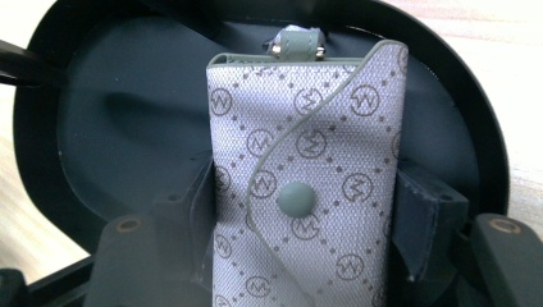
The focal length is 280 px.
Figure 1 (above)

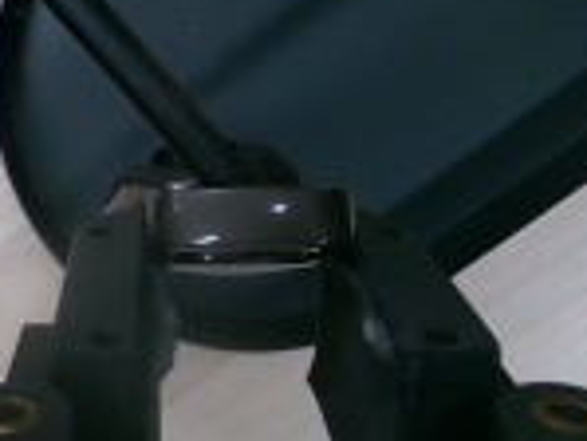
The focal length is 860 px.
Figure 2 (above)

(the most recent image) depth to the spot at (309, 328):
11.0 inches
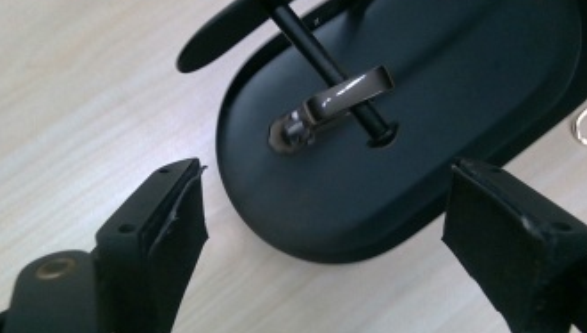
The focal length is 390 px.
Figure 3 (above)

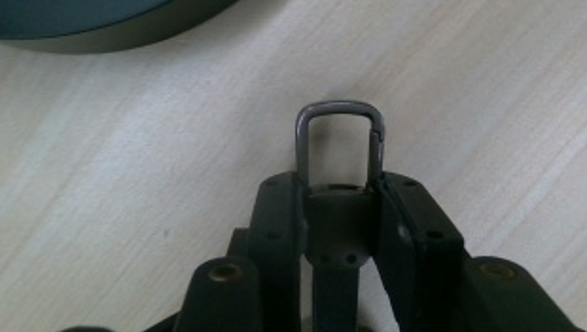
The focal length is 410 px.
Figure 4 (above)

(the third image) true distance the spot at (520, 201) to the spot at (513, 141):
9.1 inches
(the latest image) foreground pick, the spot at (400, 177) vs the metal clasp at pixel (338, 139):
the spot at (400, 177)
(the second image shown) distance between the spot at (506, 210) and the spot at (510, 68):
1.7 inches
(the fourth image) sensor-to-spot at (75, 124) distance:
4.5 inches
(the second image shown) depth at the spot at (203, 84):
10.3 inches
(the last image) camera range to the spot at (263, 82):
4.5 inches
